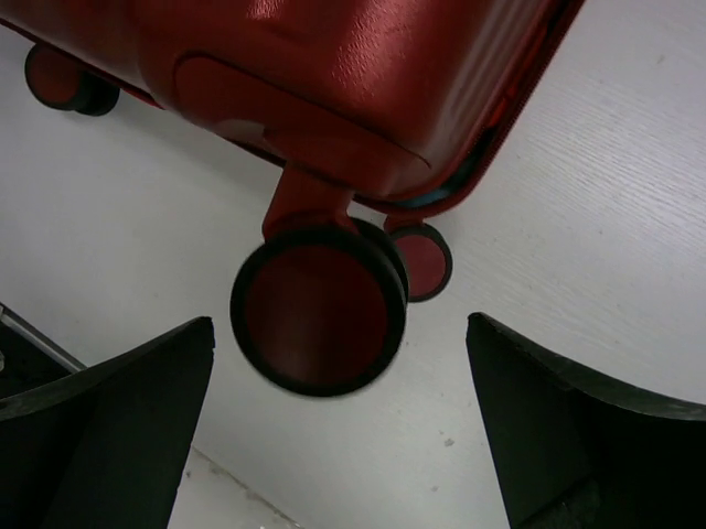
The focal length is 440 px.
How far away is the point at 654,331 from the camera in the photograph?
0.32 m

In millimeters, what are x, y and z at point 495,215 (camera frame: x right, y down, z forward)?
(108, -40, 334)

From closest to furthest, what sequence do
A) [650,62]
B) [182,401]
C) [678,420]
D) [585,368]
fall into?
[678,420], [585,368], [182,401], [650,62]

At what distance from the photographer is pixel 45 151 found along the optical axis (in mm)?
427

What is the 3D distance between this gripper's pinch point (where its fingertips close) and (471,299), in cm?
22.0

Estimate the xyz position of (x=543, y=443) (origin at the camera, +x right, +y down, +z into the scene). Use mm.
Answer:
(39, 36, 89)

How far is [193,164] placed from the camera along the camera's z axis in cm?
38.9

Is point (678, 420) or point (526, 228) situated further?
point (526, 228)

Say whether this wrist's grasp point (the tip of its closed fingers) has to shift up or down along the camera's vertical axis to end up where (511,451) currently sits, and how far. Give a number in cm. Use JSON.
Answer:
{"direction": "down", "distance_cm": 2.6}

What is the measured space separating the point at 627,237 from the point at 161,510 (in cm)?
33.1

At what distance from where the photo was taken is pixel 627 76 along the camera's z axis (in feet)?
0.98

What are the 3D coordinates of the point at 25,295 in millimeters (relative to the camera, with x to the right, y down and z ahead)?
(-349, 30, 457)

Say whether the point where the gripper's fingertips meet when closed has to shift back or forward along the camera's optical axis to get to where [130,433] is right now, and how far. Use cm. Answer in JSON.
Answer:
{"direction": "back", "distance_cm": 5.5}

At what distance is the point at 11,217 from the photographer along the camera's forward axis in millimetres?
448

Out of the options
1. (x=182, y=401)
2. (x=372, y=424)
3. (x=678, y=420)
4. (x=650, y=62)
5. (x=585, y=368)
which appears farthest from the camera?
(x=372, y=424)

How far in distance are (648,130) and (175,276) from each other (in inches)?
15.83

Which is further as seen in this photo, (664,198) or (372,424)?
(372,424)

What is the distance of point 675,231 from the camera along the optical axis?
30.5cm

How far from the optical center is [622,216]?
31.2cm

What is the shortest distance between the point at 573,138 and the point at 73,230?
45.8cm

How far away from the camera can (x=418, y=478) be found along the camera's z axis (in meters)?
0.38

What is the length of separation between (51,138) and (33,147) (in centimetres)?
2.4

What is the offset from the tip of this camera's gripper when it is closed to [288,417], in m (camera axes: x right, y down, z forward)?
(-0.056, 0.118, 0.251)

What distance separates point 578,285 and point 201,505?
0.41m

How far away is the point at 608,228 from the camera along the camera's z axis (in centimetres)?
31.6

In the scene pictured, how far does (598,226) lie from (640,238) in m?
0.03

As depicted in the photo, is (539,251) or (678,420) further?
(539,251)
